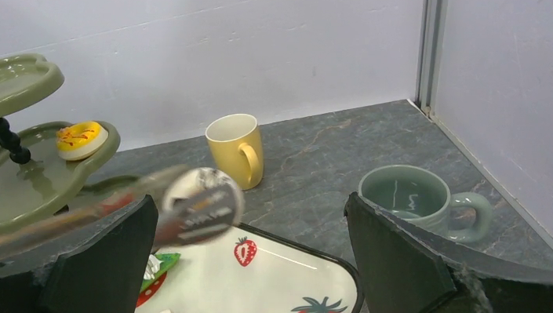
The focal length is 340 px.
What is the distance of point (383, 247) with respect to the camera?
109mm

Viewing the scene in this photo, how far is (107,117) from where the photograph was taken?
0.70m

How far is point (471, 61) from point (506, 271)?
0.58 meters

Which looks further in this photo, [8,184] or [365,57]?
[365,57]

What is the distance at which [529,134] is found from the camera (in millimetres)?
458

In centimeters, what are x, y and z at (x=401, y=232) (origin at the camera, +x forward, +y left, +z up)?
(10.0, -3.6, -2.2)

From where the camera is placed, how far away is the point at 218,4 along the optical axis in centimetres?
60.2

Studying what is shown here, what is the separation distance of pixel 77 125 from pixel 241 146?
0.769 feet

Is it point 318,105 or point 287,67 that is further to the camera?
point 318,105

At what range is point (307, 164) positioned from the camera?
1.870ft

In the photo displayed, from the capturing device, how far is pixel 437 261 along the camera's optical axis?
8.0 centimetres

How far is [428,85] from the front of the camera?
69.0 centimetres

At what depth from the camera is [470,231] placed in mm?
377

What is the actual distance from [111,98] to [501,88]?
2.243ft

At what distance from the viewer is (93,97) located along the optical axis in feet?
2.23

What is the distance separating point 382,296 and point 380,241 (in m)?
0.02

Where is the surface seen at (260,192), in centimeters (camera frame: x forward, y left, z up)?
(53.1, 2.7, -5.7)

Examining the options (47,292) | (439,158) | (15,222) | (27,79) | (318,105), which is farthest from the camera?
(318,105)

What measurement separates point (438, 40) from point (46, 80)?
24.61 inches

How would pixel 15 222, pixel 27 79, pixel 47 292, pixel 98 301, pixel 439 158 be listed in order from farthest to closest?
pixel 439 158
pixel 27 79
pixel 15 222
pixel 98 301
pixel 47 292

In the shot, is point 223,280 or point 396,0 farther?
point 396,0

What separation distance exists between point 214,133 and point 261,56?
21.9 centimetres

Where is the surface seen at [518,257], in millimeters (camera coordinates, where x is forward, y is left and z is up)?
(376, -259, -109)
